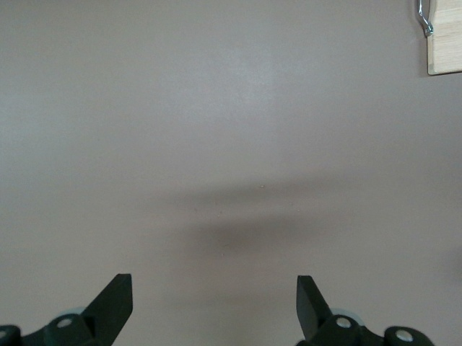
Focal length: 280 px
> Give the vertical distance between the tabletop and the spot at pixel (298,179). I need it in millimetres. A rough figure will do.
0 mm
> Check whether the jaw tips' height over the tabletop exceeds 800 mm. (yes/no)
No
